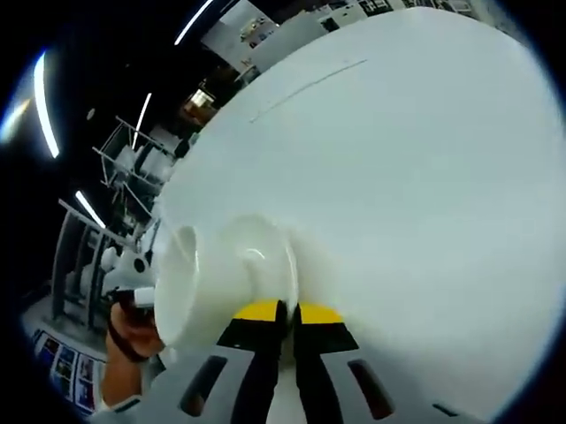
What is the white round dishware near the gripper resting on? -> It is on the large white surface.
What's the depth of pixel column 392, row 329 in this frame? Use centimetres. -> Roughly 7.9 centimetres.
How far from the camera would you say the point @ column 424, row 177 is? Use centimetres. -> Roughly 10.4 centimetres.
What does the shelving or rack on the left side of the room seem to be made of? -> Grey metal
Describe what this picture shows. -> A fisheye view from a gripper with black and yellow fingertips reaching toward white dishware on a large white tabletop, with a person's hand at the left and a dark room with strip lights and metal racks behind.
